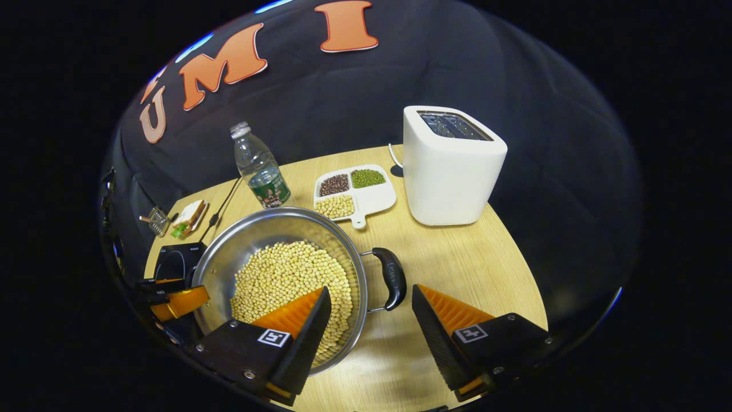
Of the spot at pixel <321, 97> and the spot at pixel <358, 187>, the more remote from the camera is the spot at pixel <321, 97>.
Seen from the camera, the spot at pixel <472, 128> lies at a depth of 8.8 inches.
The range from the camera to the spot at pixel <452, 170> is 7.8 inches.
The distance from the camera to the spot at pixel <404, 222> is 11.8 inches.
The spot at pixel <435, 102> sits 18.1 inches from the camera.
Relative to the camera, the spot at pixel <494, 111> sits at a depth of 15.9 inches.
